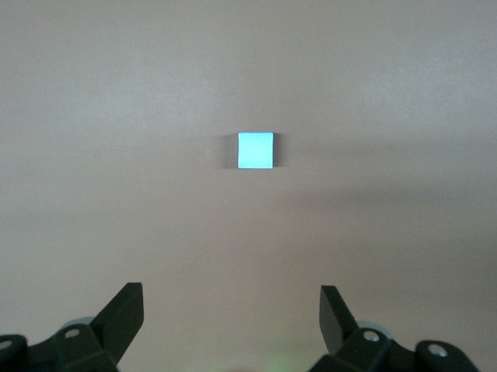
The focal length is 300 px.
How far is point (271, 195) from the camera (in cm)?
59.3
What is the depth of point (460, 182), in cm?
57.5
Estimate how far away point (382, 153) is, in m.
0.570
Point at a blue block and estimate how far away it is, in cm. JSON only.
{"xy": [254, 145], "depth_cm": 54.0}
